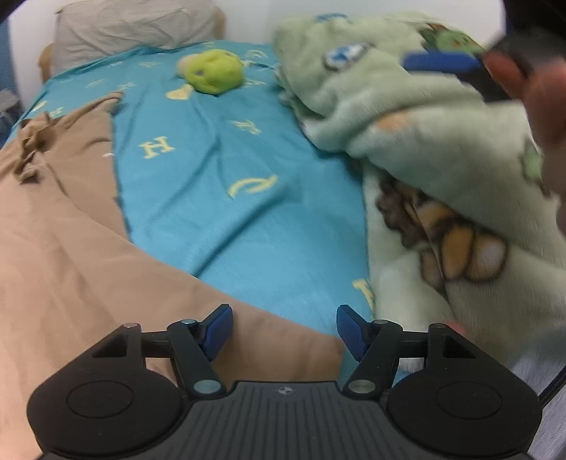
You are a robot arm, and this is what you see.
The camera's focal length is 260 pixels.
depth check: the surface at <74, 309> vs the surface at <85, 159>, which is farther
Options: the surface at <74, 309> | the surface at <85, 159>
-> the surface at <85, 159>
Who is nearer to the camera, the surface at <367, 372> or the surface at <446, 296>?
Options: the surface at <446, 296> | the surface at <367, 372>
-> the surface at <367, 372>
Using depth, how far is the surface at <446, 296> from the surface at <367, 372>?
Options: 0.043 m | 0.068 m | 0.106 m | 0.167 m
-> 0.167 m
How distant is the surface at <85, 159> from the surface at <153, 115>?
Options: 0.339 m | 0.156 m | 0.735 m
-> 0.156 m
quick check: the surface at <153, 115> or the surface at <207, 184> closer to cam?
Options: the surface at <153, 115> | the surface at <207, 184>
-> the surface at <207, 184>
Less than 0.07 m from the camera: is that where the surface at <383, 417> is?
Options: Yes | No
-> Yes
I need the actual distance from the surface at <383, 417> to the surface at <74, 309>, not the on-screen one.
Options: 0.062 m | 0.112 m | 0.204 m
-> 0.204 m
